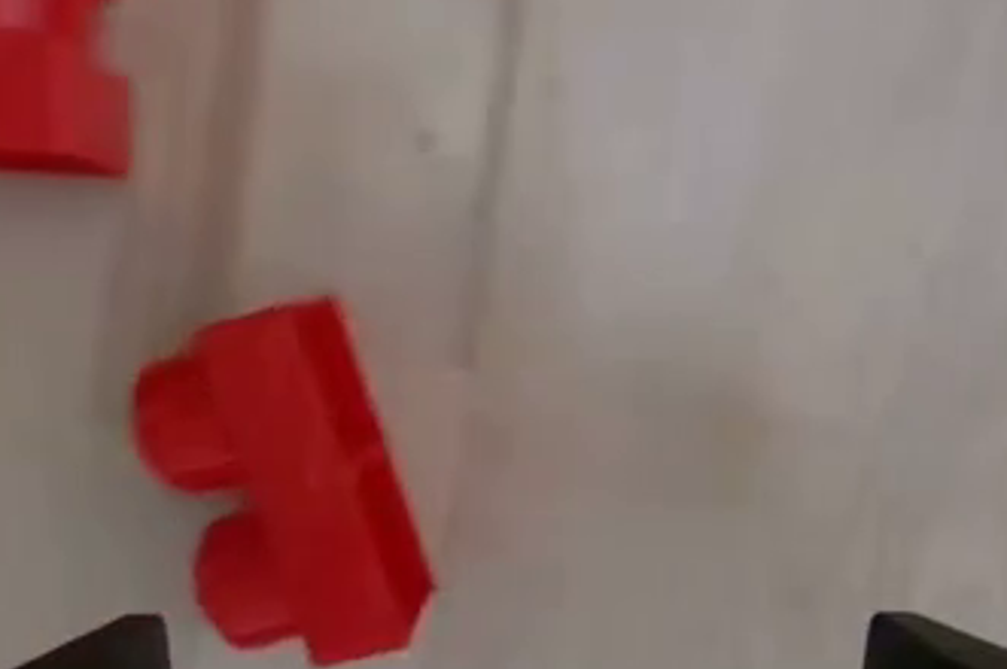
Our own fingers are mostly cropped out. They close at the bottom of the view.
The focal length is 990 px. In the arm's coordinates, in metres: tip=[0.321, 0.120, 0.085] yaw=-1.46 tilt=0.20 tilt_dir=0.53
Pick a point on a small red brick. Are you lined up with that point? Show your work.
Small red brick: at (278, 485)
Going straight down, the gripper lands at: (521, 497)
Gap right in the picture ≈ -0.041 m
Gap up in the picture ≈ 0.008 m
Picture right, in the arm's axes = (cos(yaw), sin(yaw)) = (cos(-1.46), sin(-1.46)) = (0.111, -0.994)
Picture up, in the arm's axes = (-sin(yaw), cos(yaw)) = (0.994, 0.111)
Move = gap right * picture right + gap up * picture up = -0.041 * (0.111, -0.994) + 0.008 * (0.994, 0.111) = (0.003, 0.042) m
Target = tip + move = (0.321, 0.120) + (0.003, 0.042) = (0.324, 0.162) m
Length of the move = sqrt(0.003^2 + 0.042^2) = 0.042 m
Lined up (within 0.02 m)? 0.042 >= 0.02, so no
